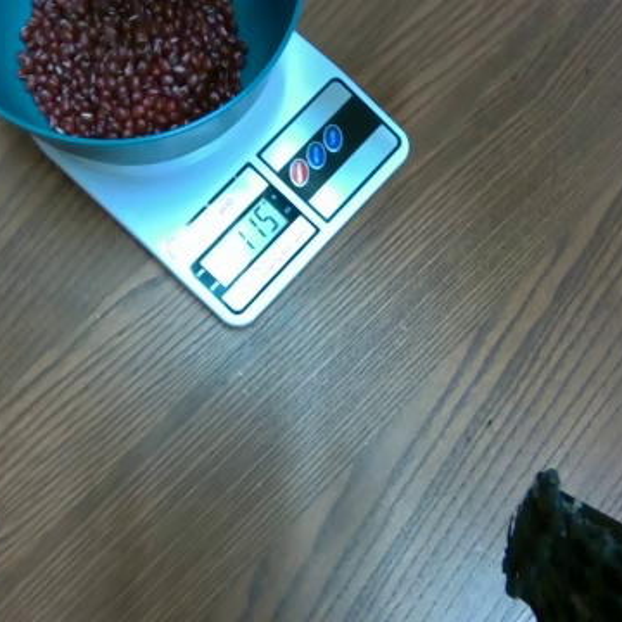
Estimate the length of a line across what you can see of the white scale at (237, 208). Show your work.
Actual size ≈ 15.1 cm
Edge pixels: (139, 239), (317, 51)
Size in pixels = √((317 − 139)² + (239 − 51)²) = 259 px
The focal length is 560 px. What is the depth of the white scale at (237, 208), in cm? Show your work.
Depth = focal length × actual size / size in pixels = 560 × 15.1 / 259 = 32.6 cm
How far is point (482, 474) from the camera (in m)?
0.314
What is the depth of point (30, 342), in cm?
31.8
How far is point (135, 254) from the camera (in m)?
0.327
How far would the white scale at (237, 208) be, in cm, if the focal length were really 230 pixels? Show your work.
Depth = focal length × actual size / size in pixels = 230 × 15.1 / 259 = 13.4 cm
